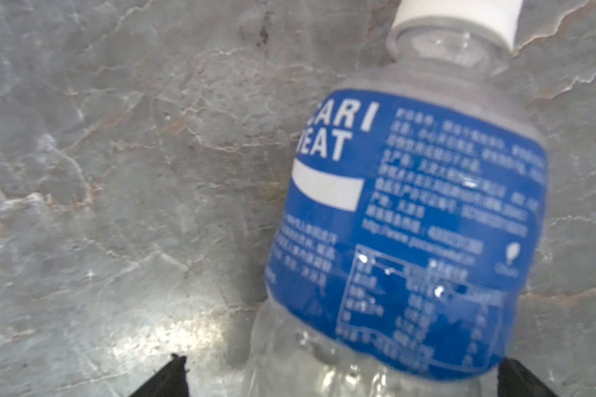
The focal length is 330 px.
Centring the white-capped bottle horizontally in the frame: does it need to travel right or left?

left

To move away from the white-capped bottle, should the gripper go up or down in the image?

down

